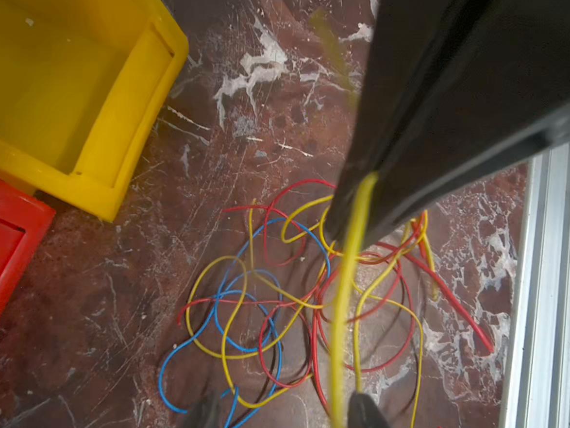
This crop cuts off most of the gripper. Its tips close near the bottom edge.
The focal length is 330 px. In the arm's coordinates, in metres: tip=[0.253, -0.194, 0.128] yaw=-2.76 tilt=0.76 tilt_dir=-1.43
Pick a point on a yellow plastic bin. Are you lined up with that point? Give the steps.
Yellow plastic bin: at (10, 46)
Spot straight below the gripper: (241, 361)
Error right in the image ≈ -0.156 m
Error up in the image ≈ 0.182 m
Image right, in the arm's axes = (cos(yaw), sin(yaw)) = (cos(-2.76), sin(-2.76)) = (-0.928, -0.372)
Image up, in the arm's axes = (-sin(yaw), cos(yaw)) = (0.372, -0.928)
Move = error right · image right + error up · image up = -0.156 · (-0.928, -0.372) + 0.182 · (0.372, -0.928) = (0.212, -0.111) m
New position = tip + move = (0.253, -0.194) + (0.212, -0.111) = (0.465, -0.305) m
Distance to move = √(0.212² + (-0.111)²) = 0.239 m
Lined up (within 0.02 m)? 0.239 ≥ 0.02, so no
